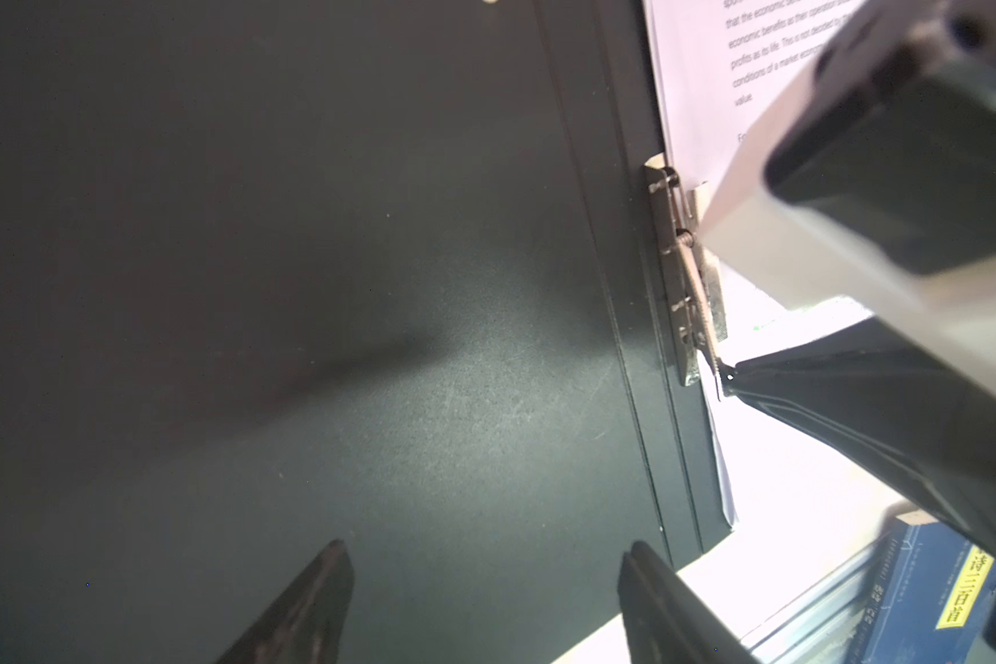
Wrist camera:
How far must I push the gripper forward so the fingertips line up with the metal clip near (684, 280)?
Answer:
Around 0.096 m forward.
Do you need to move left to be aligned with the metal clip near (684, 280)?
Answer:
no
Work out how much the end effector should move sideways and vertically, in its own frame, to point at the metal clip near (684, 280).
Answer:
Move the gripper 0.088 m right and 0.037 m up.
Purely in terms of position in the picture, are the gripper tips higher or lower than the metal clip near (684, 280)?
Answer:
In the picture, the gripper tips appear lower than the metal clip near (684, 280).
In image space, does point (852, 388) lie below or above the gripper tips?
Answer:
Point (852, 388) appears above the gripper tips in the frame.
